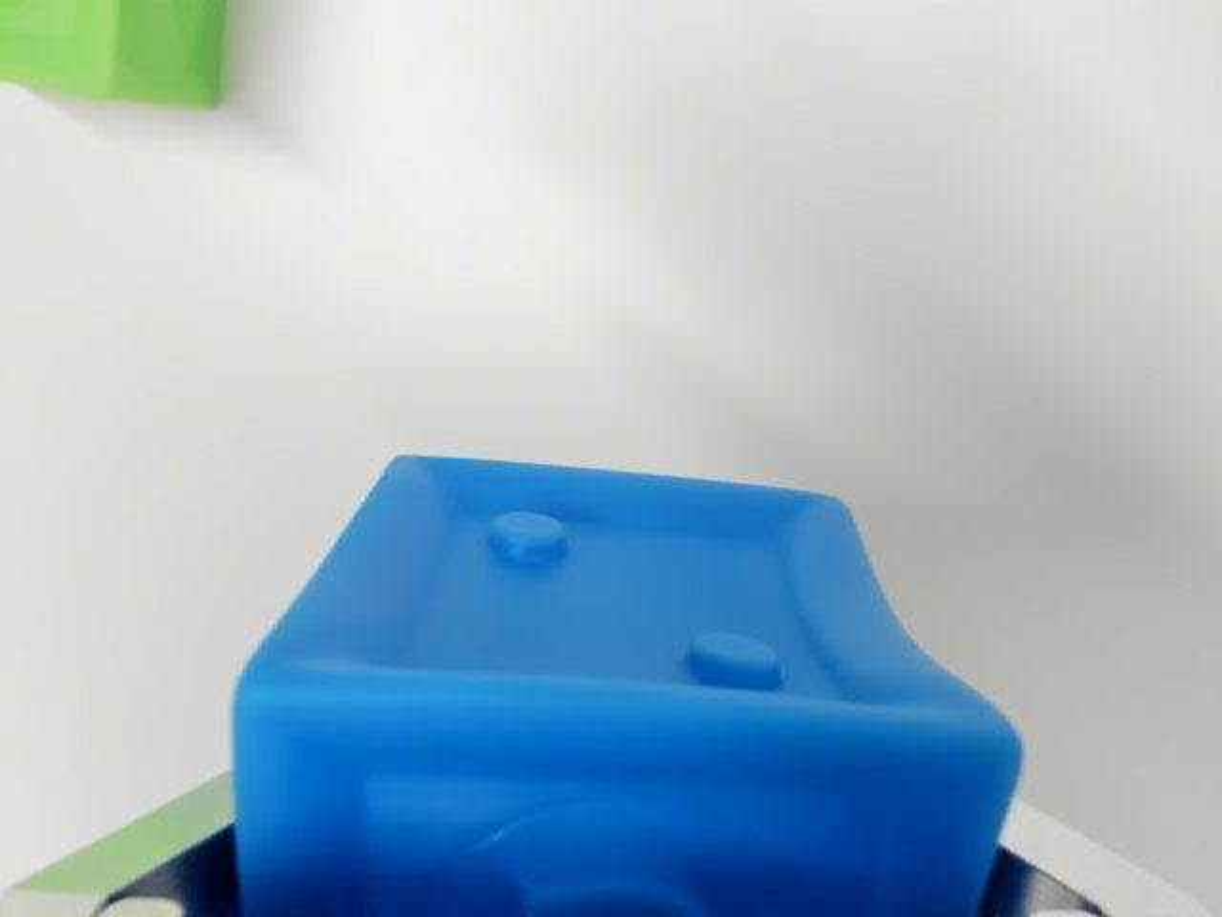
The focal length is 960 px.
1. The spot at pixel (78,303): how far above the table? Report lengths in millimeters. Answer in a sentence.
Relative to the table, the height of the spot at pixel (78,303) is 0mm.
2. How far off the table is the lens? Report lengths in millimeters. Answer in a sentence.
The camera is 241mm above the table.
